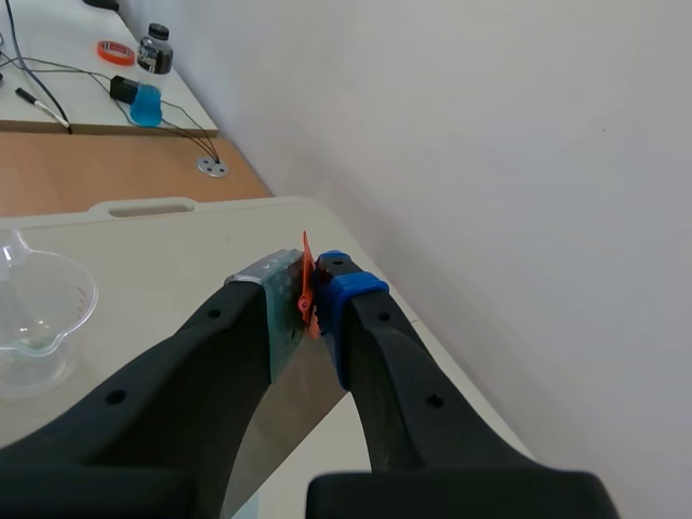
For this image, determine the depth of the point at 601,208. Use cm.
Around 53.6 cm

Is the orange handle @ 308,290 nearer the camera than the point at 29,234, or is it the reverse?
The orange handle @ 308,290

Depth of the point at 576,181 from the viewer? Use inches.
Around 21.7 in

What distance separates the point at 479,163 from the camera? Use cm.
Around 64.0 cm

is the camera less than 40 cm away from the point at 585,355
No

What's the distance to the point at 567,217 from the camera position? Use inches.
Around 22.3 in

